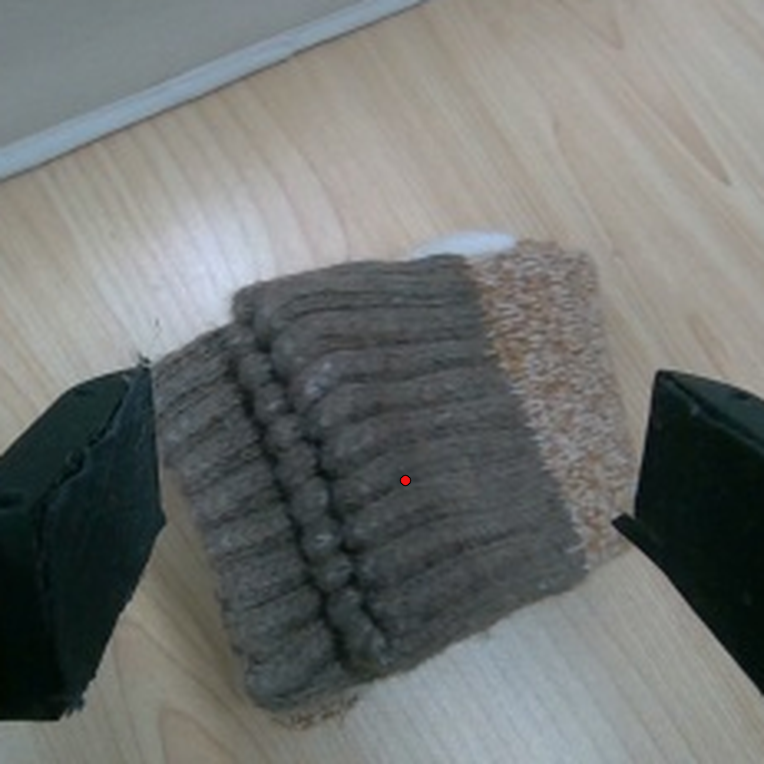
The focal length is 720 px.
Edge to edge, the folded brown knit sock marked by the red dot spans 8.1cm.
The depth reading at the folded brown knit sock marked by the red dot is 14.6cm.
